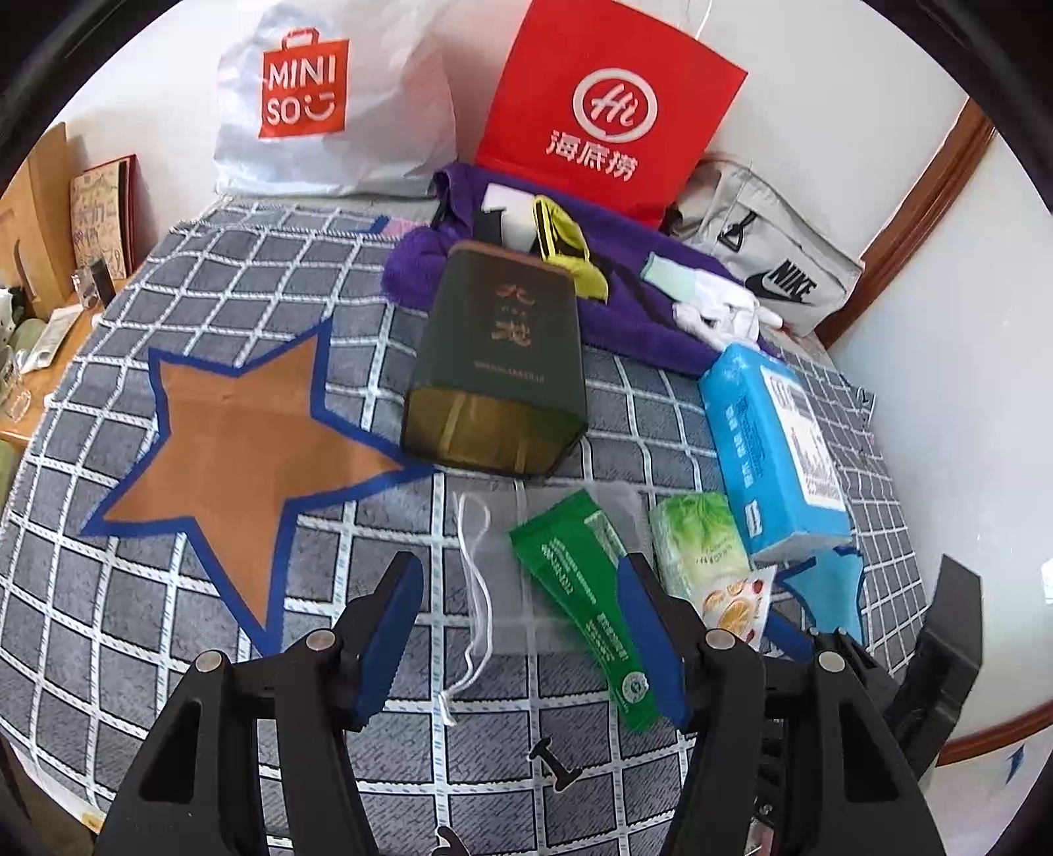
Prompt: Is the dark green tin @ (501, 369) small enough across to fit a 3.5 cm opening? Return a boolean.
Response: False

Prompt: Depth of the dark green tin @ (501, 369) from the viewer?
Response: 0.170 m

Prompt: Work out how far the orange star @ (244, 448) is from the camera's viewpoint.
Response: 0.172 m

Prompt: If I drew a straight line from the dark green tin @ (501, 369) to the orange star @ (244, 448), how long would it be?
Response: 0.137 m

